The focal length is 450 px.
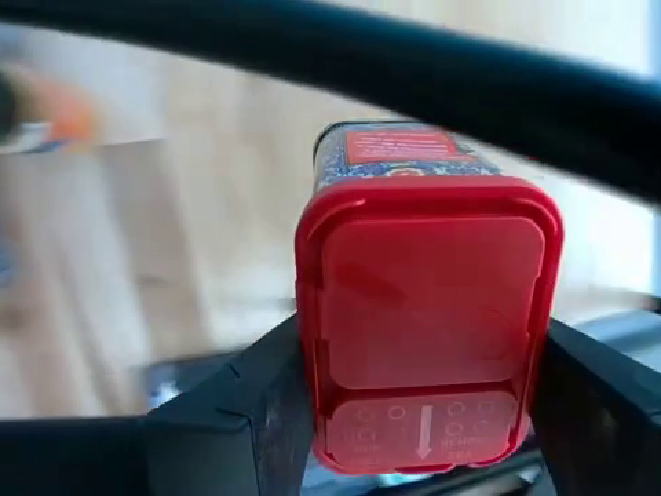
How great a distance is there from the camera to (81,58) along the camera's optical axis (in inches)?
12.14

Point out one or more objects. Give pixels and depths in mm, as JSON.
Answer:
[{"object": "small red spice box", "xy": [426, 310], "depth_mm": 78}, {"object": "lid", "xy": [313, 372], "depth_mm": 85}]

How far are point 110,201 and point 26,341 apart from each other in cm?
11.6

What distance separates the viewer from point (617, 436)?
0.200 ft

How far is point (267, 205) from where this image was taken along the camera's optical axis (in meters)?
0.345

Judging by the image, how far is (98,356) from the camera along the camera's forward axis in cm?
34.5

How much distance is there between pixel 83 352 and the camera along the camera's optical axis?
13.50 inches

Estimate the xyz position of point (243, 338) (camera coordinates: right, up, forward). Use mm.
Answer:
(-68, -71, 361)

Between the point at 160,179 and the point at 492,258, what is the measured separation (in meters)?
0.298

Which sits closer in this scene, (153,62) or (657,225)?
(153,62)

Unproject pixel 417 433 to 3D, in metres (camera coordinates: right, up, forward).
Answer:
(0.018, -0.038, 0.090)

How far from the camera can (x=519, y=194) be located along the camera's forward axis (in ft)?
0.234

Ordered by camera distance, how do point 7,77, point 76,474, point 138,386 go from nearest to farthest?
1. point 76,474
2. point 7,77
3. point 138,386

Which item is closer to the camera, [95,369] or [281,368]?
[281,368]

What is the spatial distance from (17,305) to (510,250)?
358mm

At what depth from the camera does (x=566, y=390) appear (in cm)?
7.4

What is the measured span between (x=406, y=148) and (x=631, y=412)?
0.063m

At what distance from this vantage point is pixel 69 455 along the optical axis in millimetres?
37
